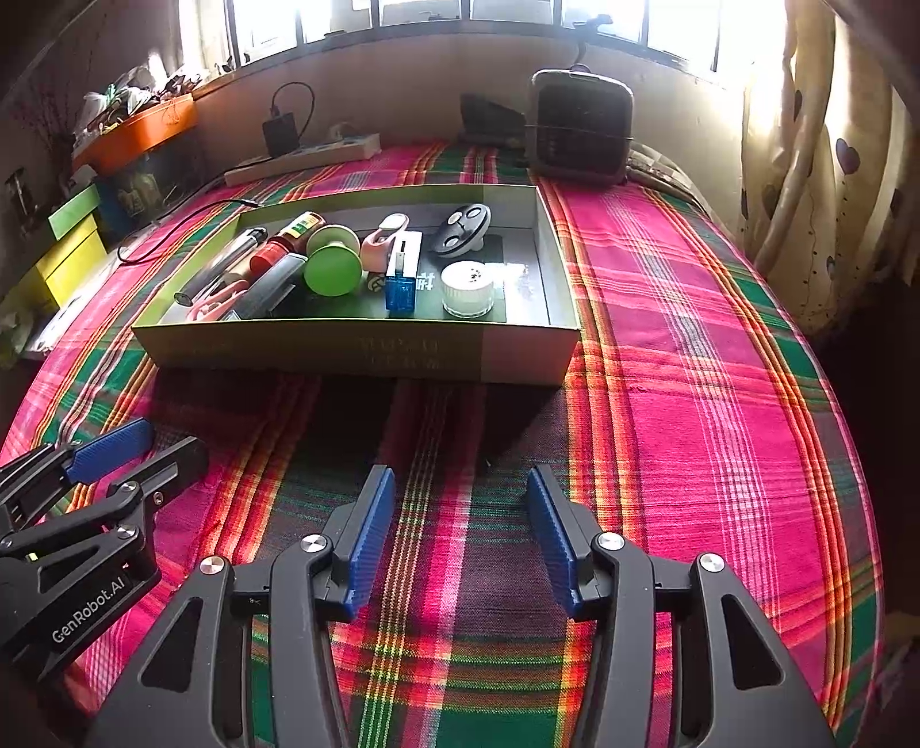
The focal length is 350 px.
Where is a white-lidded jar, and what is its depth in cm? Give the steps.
Location: (469, 288)
Edge pixels: (442, 290), (494, 290)
Apparent size = 494 - 442 = 52 px
Physical size: about 2.6 cm
Distance = focal length * physical size / apparent size = 350 * 2.6 / 52 = 17.5 cm
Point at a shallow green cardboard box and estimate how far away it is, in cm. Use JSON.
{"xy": [357, 351], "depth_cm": 14.4}
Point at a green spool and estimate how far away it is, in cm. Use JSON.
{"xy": [332, 262], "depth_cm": 17.9}
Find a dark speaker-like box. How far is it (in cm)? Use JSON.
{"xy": [581, 124], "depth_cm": 27.9}
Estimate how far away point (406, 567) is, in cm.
10.8
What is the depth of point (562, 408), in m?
0.147
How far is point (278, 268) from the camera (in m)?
0.173
